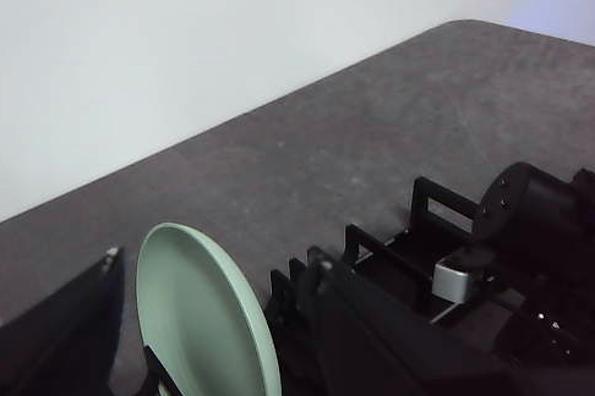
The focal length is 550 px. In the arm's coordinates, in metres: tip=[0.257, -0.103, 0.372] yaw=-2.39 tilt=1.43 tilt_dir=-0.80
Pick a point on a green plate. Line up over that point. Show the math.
Green plate: pixel (207, 339)
Where the gripper would land: below the picture
Error right in the picture: about -0.055 m
Error up in the picture: about 0.234 m
Picture right, in the arm's axes = (cos(yaw), sin(yaw)) = (cos(-2.39), sin(-2.39)) = (-0.731, -0.683)
Picture up, in the arm's axes = (-sin(yaw), cos(yaw)) = (0.683, -0.731)
Move = error right * picture right + error up * picture up = -0.055 * (-0.731, -0.683) + 0.234 * (0.683, -0.731) = (0.200, -0.133) m
Target = tip + move = (0.257, -0.103) + (0.200, -0.133) = (0.457, -0.236) m
Distance to move = sqrt(0.200^2 + (-0.133)^2) = 0.240 m
Lined up before the move (within 0.02 m)? 0.240 >= 0.02, so no
